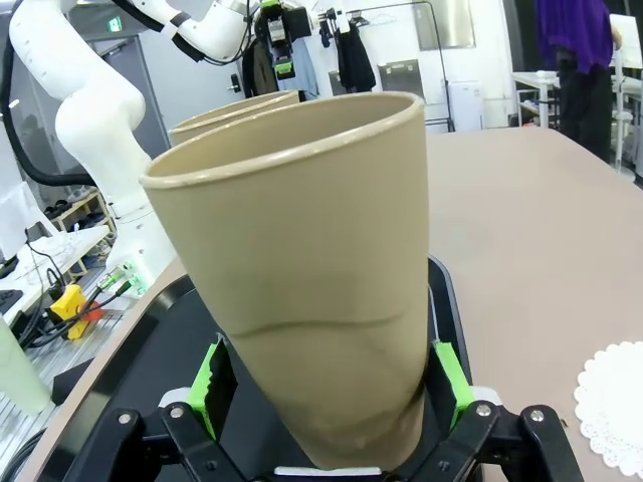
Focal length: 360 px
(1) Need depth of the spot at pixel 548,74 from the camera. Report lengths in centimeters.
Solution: 216
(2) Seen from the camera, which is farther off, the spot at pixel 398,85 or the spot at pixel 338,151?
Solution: spot at pixel 398,85
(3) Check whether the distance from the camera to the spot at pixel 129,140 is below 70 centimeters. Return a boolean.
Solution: true
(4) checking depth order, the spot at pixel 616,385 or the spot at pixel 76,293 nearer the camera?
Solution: spot at pixel 616,385
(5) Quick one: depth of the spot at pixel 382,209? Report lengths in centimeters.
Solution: 7
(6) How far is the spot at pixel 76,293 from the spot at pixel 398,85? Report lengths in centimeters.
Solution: 355
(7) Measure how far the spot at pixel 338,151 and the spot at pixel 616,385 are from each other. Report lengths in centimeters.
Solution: 21
